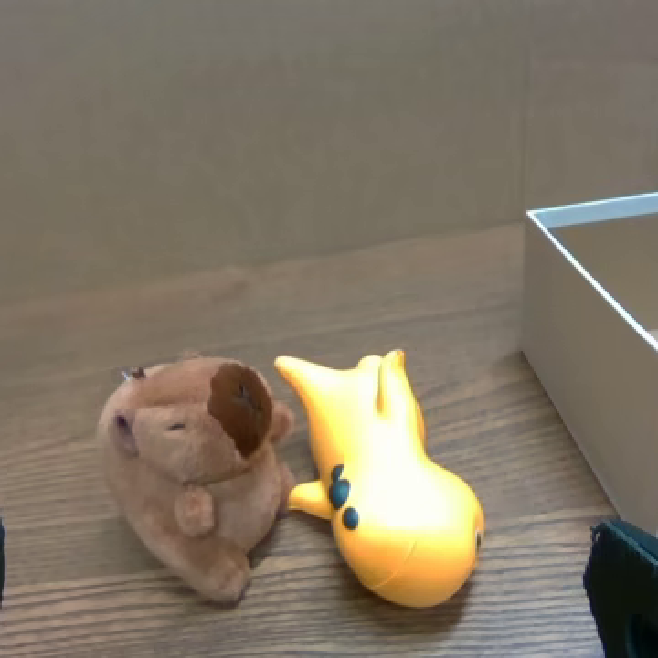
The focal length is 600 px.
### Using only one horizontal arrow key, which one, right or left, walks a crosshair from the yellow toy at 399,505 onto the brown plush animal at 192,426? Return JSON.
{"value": "left"}

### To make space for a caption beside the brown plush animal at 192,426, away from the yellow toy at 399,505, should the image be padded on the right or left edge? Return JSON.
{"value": "left"}

